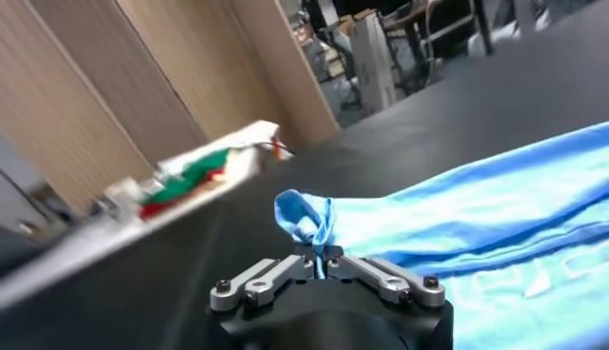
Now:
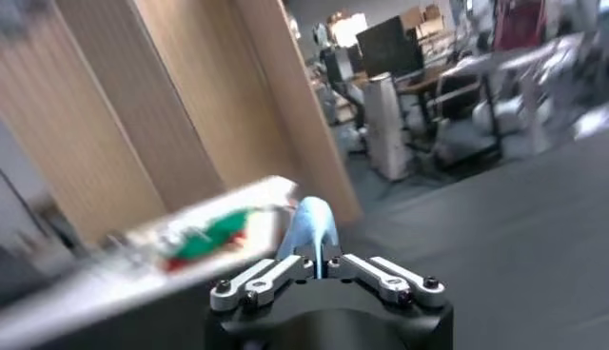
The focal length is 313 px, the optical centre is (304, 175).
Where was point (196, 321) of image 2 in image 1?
[170, 253]
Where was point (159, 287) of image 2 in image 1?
[137, 233]
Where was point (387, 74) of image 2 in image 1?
[372, 10]
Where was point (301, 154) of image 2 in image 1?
[288, 104]
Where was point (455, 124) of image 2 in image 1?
[449, 62]
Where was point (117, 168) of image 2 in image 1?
[101, 140]
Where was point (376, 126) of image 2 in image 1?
[366, 70]
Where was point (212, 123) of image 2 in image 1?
[190, 79]
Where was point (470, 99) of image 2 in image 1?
[463, 35]
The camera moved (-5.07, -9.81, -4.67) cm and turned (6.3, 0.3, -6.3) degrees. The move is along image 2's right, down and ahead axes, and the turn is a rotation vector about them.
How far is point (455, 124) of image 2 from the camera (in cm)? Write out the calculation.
In image 1: (449, 62)
Lens distortion: small
Without the rotation = (449, 62) rotated by (-6.3, -0.3, 6.3) degrees = (452, 115)
Shift in y = 115 − 124 = -9 px, too small to triangulate
Depth by eye ≈ 357.2 cm
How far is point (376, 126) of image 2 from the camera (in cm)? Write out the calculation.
In image 1: (366, 70)
Lens distortion: small
Without the rotation = (366, 70) rotated by (-6.3, -0.3, 6.3) degrees = (372, 114)
Shift in y = 114 − 126 = -12 px
Pixels from centre = 114 − 175 = -61 px
Depth = (focal length × move down − pixels from centre × move ahead) / shift = (313 × (-9.81) − (-61) × (-4.67)) / (-12) = (-3070.53 − 284.87) / (-12) = -3355.4 / (-12) = 279.6 cm
